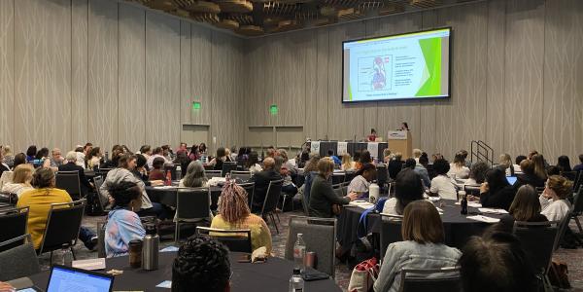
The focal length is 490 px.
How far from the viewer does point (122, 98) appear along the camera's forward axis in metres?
16.6

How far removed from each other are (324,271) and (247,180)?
16.1ft

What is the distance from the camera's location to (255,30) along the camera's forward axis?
64.7ft

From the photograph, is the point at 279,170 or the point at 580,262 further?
the point at 279,170

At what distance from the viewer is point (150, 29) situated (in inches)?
691

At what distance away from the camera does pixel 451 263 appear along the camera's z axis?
294 cm

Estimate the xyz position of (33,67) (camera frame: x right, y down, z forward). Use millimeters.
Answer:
(-7544, -2287, 14211)

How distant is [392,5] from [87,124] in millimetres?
11074

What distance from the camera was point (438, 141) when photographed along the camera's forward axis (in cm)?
1683

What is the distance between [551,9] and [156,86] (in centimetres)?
1332

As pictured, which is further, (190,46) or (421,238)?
(190,46)

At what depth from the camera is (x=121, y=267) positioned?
288cm

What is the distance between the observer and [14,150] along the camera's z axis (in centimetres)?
1377

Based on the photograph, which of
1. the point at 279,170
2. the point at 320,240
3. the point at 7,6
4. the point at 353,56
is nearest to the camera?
the point at 320,240

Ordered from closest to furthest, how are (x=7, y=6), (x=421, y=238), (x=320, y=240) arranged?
(x=421, y=238) < (x=320, y=240) < (x=7, y=6)

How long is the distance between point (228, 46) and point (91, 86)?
6.81 metres

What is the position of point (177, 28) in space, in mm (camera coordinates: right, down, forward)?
(-4372, -4484, 18609)

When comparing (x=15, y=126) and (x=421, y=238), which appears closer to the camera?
(x=421, y=238)

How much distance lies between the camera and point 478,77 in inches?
629

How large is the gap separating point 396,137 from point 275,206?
30.2 ft

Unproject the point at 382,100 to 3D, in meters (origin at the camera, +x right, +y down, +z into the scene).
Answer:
(3.34, -1.66, 17.84)

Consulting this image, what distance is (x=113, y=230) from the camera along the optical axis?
342 centimetres

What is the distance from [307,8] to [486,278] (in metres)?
18.4
